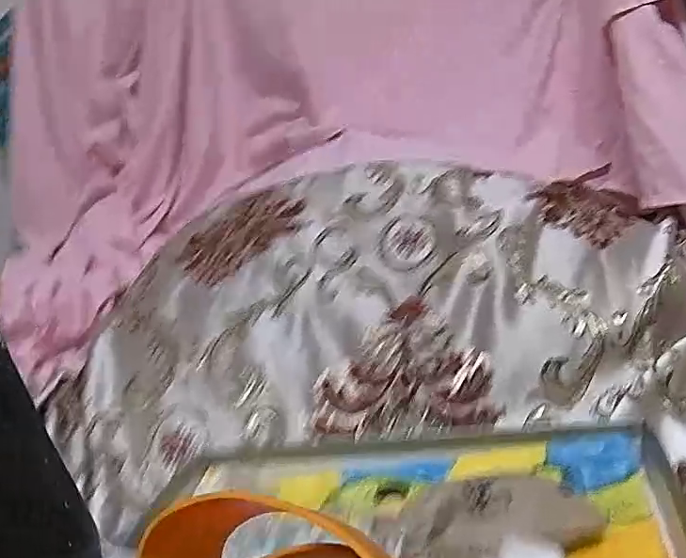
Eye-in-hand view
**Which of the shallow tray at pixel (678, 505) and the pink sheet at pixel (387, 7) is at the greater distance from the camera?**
It's the pink sheet.

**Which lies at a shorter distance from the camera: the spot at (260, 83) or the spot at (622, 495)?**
The spot at (622, 495) sits closer.

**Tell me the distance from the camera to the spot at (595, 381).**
Maybe 55.5 centimetres.

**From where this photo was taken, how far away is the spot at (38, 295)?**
84.1 centimetres.

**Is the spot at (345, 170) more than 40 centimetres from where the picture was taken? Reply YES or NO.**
YES.

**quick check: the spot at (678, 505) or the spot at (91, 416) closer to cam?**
The spot at (678, 505) is the nearer one.

